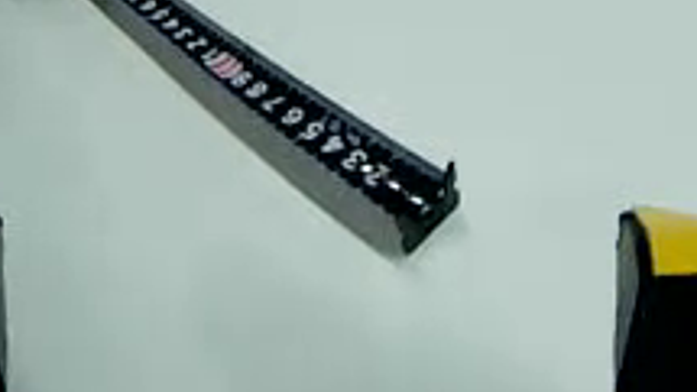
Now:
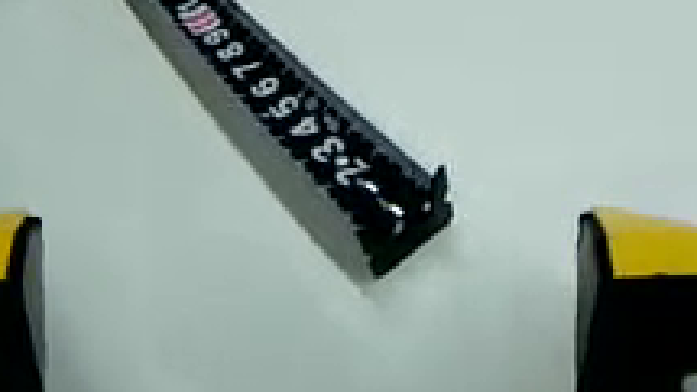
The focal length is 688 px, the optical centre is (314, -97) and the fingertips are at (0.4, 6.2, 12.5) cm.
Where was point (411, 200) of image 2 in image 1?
[428, 191]
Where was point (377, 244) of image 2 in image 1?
[407, 226]
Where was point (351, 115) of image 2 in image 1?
[371, 131]
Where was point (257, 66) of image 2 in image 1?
[282, 100]
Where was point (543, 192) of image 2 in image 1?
[567, 203]
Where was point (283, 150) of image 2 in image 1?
[318, 165]
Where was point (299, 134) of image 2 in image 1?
[328, 151]
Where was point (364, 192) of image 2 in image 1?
[390, 190]
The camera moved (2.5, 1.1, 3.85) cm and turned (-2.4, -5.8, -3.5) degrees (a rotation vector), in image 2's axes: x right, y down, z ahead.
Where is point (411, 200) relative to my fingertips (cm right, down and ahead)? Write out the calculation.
Match in image 1: (428, 191)
Lens distortion: significant, but it mostly cancels in the depth
Without the rotation = (428, 191) rotated by (2.4, 5.8, 3.5) degrees = (481, 172)
Disparity in x = 481 − 411 = 70 px
Pixels from centre = 481 − 314 = 167 px
Depth = (focal length × move right − pixels from centre × move ahead) ÷ disparity = (688 × 2.5 − 167 × 3.85) ÷ 70 = (1720 − 642.95) ÷ 70 = 1077.05 ÷ 70 = 15.4 cm
Right of the camera ≈ 2.3 cm
Down from the camera ≈ 7.2 cm
Offset = (right, down, depth) − fingertips = (2.3, 7.2, 15.4) − (0.4, 6.2, 12.5) = (1.9, 1.0, 2.9) cm
Is that point where the fingertips would close? no
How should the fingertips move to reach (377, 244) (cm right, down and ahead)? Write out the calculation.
Match in image 1: (407, 226)
Lens distortion: significant, but it mostly cancels in the depth
Without the rotation = (407, 226) rotated by (2.4, 5.8, 3.5) degrees = (457, 204)
Disparity in x = 457 − 377 = 80 px
Pixels from centre = 457 − 314 = 143 px
Depth = (focal length × move right − pixels from centre × move ahead) ÷ disparity = (688 × 2.5 − 143 × 3.85) ÷ 80 = (1720 − 550.55) ÷ 80 = 1169.45 ÷ 80 = 14.6 cm
Right of the camera ≈ 1.5 cm
Down from the camera ≈ 8.0 cm
Offset = (right, down, depth) − fingertips = (1.5, 8.0, 14.6) − (0.4, 6.2, 12.5) = (1.1, 1.8, 2.1) cm
Is that point where the fingertips would close? no
